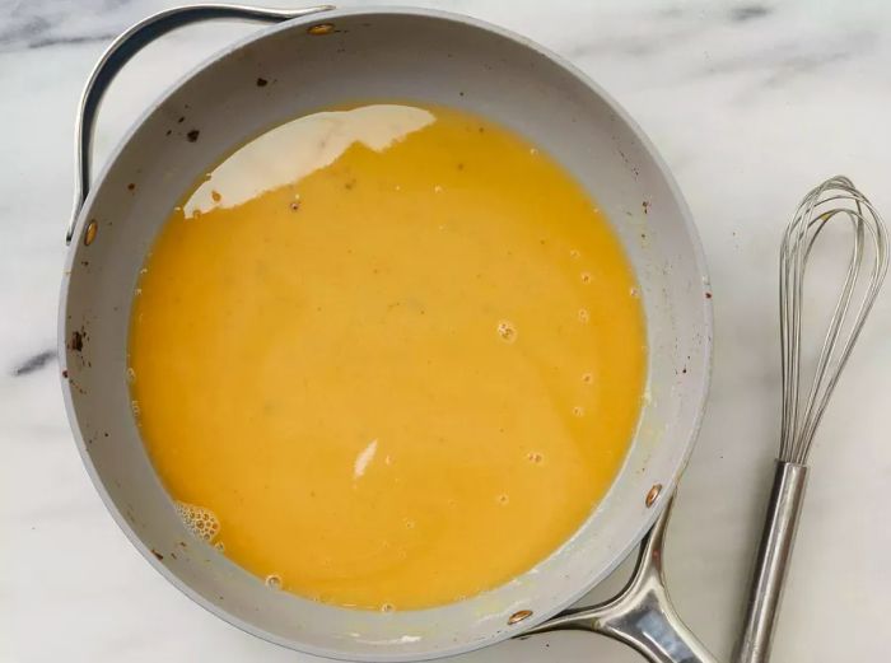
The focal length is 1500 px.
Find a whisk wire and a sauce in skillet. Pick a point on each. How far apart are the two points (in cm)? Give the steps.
Whisk wire: at (836, 325), depth ≈ 63.2 cm
Sauce in skillet: at (386, 356), depth ≈ 61.6 cm
Offset across the image ≈ 18.9 cm
Depth offset = 63.2 - 61.6 = 1.6 cm
Total distance = sqrt(offset across the image^2 + depth offset^2) = sqrt(18.9^2 + 1.6^2) = 19.0 cm
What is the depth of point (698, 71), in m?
0.634
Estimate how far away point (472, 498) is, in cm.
61.3
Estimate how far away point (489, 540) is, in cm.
61.4
